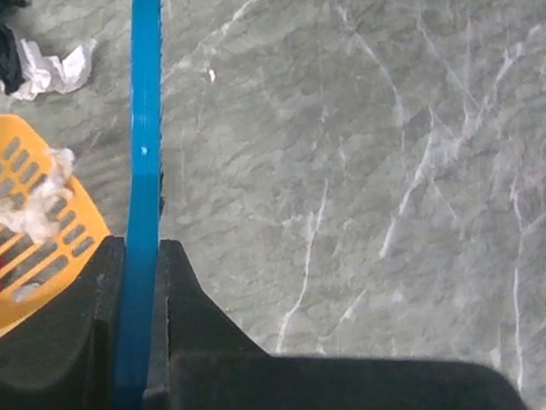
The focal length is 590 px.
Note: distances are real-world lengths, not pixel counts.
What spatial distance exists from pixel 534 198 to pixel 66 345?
1.173 ft

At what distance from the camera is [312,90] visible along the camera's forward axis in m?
0.383

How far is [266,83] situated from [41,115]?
15.3 cm

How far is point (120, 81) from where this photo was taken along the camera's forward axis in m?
0.382

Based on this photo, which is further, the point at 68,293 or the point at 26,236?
the point at 26,236

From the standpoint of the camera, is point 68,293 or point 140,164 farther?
point 140,164

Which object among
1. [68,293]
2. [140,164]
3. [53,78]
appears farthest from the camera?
[53,78]

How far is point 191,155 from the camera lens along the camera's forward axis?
0.383 meters

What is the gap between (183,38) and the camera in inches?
15.00

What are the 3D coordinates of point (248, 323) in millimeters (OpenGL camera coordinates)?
(-17, -75, -385)

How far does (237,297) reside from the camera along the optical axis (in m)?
0.385

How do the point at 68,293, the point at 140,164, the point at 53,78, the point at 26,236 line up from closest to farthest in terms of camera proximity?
1. the point at 68,293
2. the point at 140,164
3. the point at 26,236
4. the point at 53,78

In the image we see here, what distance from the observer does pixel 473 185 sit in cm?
38.6

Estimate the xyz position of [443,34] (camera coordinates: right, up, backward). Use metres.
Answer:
(0.103, 0.106, -0.384)

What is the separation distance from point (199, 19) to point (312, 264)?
174mm

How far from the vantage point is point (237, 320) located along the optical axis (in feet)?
1.263

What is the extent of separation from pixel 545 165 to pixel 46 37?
0.327 metres

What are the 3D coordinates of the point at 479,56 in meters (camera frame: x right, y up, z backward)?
(0.124, 0.091, -0.384)

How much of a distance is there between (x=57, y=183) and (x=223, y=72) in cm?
13.9

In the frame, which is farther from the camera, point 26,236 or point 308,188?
point 308,188

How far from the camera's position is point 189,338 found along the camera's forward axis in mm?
86

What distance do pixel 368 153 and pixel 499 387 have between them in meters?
0.352

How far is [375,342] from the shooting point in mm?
386
